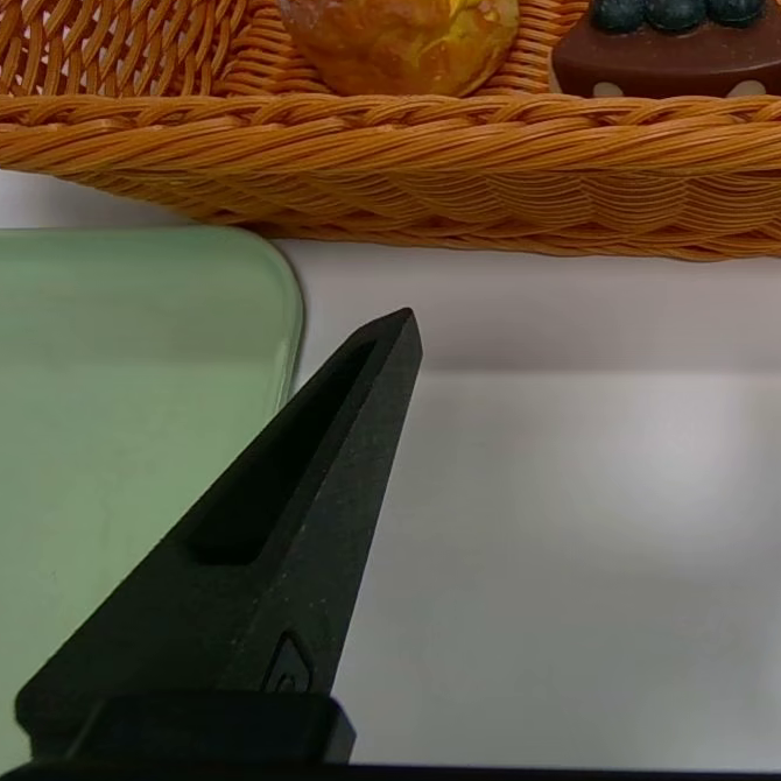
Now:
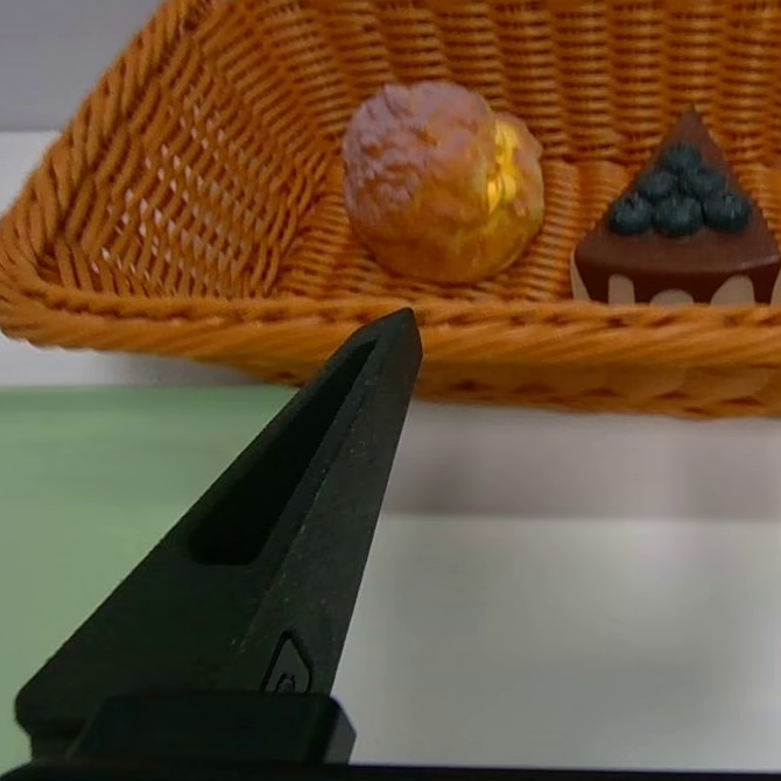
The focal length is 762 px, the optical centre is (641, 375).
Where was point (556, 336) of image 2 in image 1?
[525, 135]
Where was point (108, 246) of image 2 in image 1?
out of view
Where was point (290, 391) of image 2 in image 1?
[233, 234]
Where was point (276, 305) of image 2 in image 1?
[177, 105]
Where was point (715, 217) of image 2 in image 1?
[721, 7]
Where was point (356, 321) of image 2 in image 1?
[277, 124]
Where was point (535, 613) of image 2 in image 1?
[518, 475]
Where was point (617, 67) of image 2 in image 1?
out of view
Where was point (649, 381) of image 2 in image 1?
[643, 211]
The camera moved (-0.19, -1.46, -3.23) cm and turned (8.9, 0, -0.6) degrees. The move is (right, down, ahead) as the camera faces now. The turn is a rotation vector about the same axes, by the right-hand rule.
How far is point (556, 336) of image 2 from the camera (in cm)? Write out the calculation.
Match in image 1: (525, 135)
Lens distortion: small
With the camera's turn undone = (525, 135) rotated by (-8.9, 0, 0.6) degrees = (531, 259)
Disparity in y = 259 − 336 = -77 px
Pixels from centre = 259 − 375 = -116 px
Depth = (focal length × move down − pixels from centre × move ahead) / disparity = (762 × (-1.46) − (-116) × (-3.23)) / (-77) = (-1112.52 − 374.68) / (-77) = -1487.2 / (-77) = 19.3 cm
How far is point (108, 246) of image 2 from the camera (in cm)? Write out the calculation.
Match in image 1: out of view, so can't triangulate
Depth by eye ≈ 23.9 cm
